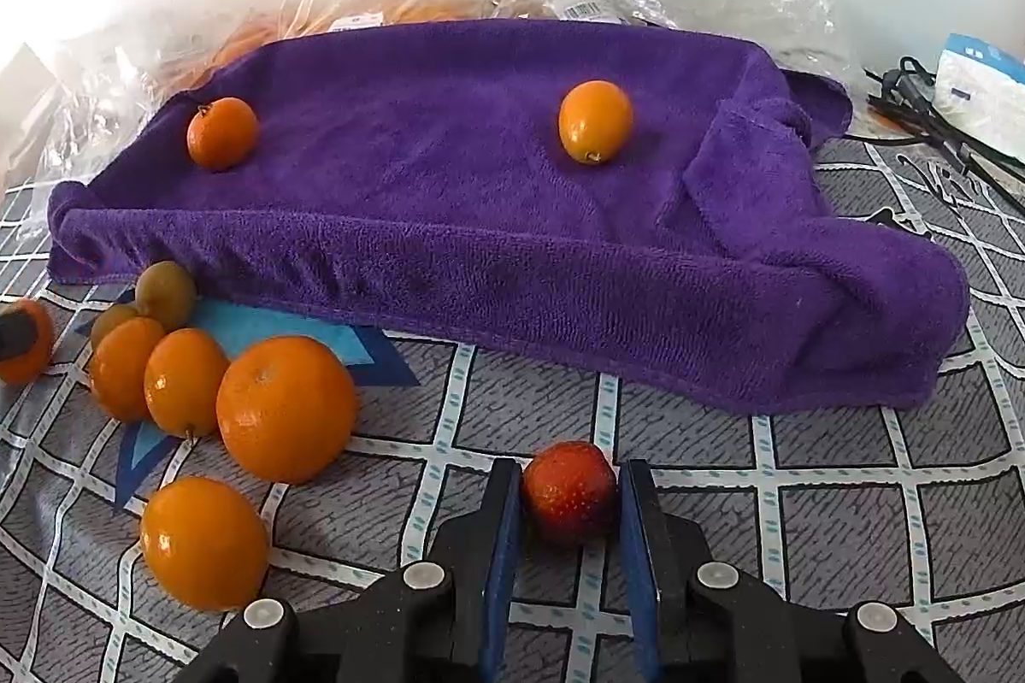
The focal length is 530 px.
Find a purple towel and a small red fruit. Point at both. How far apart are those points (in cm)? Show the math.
Purple towel: at (432, 171), depth: about 21.1 cm
Small red fruit: at (569, 491), depth: about 10.6 cm
Gap in the image plane: about 11.9 cm
Depth gap = 21.1 - 10.6 = 10.5 cm
Total distance = sqrt(gap in the image plane^2 + depth gap^2) = sqrt(11.9^2 + 10.5^2) = 15.9 cm
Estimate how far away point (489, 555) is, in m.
0.082
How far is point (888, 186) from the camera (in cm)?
20.1
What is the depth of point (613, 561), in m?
0.112
